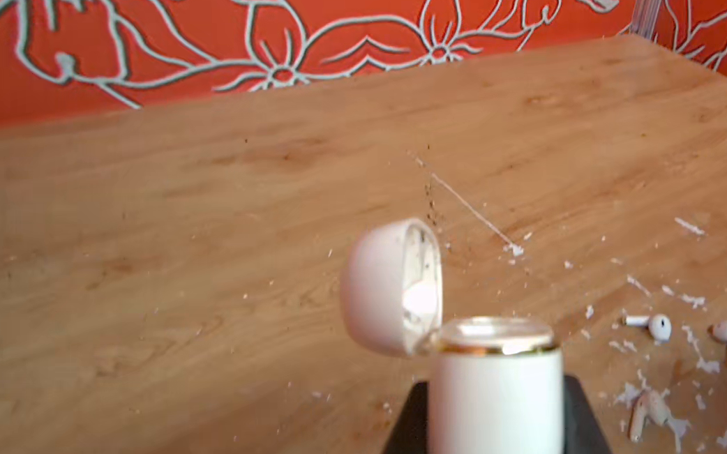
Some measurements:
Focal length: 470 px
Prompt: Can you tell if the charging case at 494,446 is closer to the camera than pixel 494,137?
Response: Yes

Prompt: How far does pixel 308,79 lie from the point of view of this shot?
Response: Roughly 66.7 centimeters

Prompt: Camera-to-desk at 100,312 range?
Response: Roughly 38.3 centimeters

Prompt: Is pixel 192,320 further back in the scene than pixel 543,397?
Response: Yes

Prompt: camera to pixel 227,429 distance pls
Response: Roughly 31.2 centimeters

